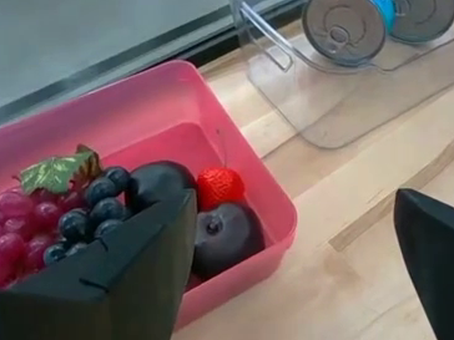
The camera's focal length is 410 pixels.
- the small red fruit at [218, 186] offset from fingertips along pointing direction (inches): 6.5
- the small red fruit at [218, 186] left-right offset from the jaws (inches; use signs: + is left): +1.6
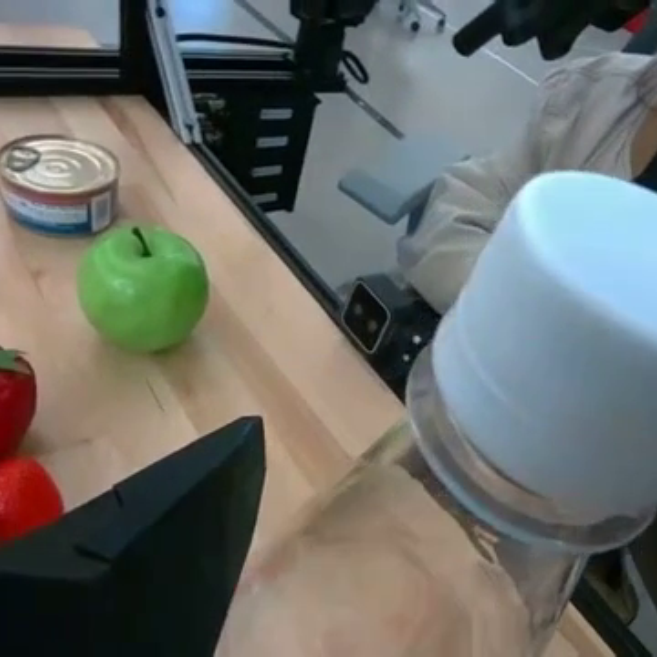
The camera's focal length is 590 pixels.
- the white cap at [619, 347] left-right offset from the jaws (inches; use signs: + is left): -0.5
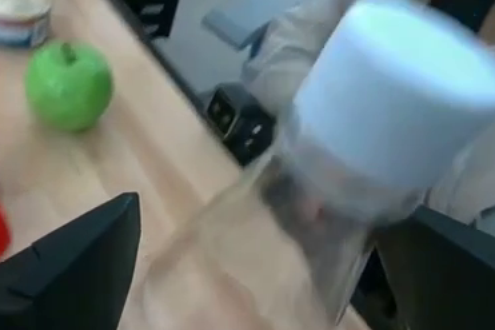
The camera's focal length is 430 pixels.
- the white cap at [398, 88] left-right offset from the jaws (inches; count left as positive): -0.7
